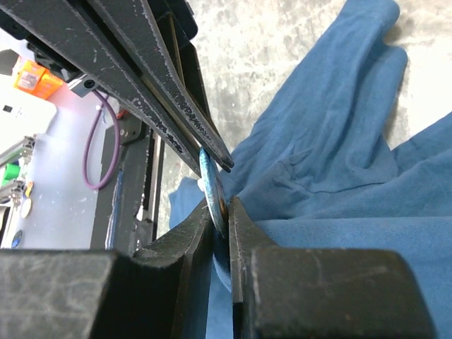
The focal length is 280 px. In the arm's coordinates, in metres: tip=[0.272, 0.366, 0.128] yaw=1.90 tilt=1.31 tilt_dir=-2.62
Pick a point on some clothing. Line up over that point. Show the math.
Clothing: at (318, 178)
Going straight down, the gripper lands at: (287, 224)
Offset right in the image ~ 0.024 m
Offset up in the image ~ 0.034 m
Image right, in the arm's axes = (cos(yaw), sin(yaw)) = (cos(1.90), sin(1.90)) = (-0.323, 0.946)
Image up, in the arm's axes = (-sin(yaw), cos(yaw)) = (-0.946, -0.323)
Move = offset right * image right + offset up * image up = 0.024 * (-0.323, 0.946) + 0.034 * (-0.946, -0.323) = (-0.040, 0.012) m
New position = tip + move = (0.272, 0.366) + (-0.040, 0.012) = (0.232, 0.378) m
Length of the move = sqrt((-0.040)**2 + 0.012**2) = 0.042 m
Lined up before the move (within 0.02 m)? 0.042 >= 0.02, so no
